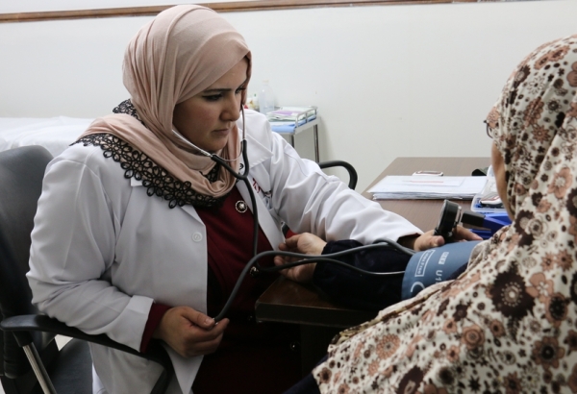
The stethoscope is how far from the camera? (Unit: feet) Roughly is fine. 6 feet
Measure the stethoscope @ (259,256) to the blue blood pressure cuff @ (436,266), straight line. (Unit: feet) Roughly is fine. 1 foot
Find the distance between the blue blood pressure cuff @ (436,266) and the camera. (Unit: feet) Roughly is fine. 5 feet
